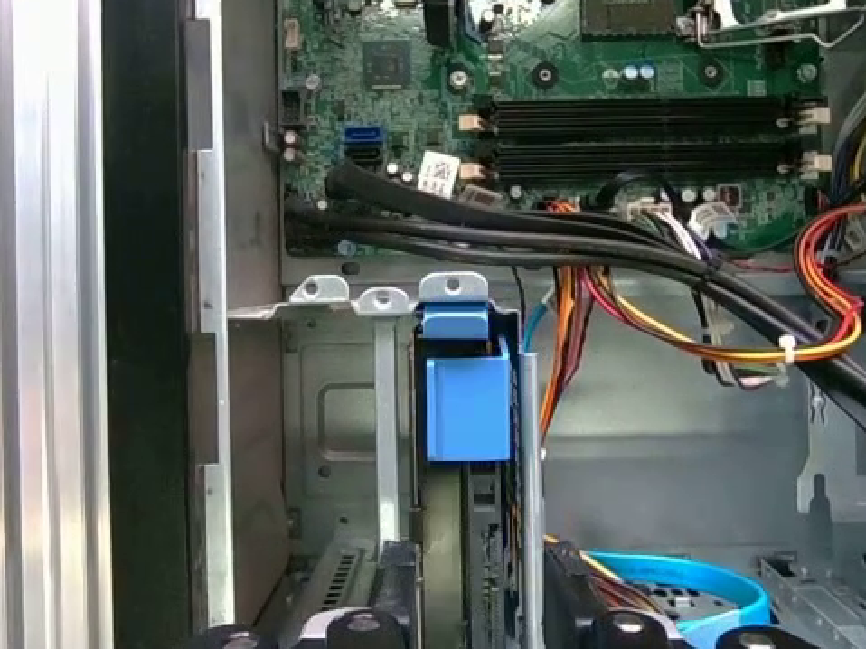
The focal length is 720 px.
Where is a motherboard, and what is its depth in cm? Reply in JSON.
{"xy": [494, 46], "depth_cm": 32.3}
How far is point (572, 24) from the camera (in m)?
0.324
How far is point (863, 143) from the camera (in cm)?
31.6
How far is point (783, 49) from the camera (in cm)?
31.7
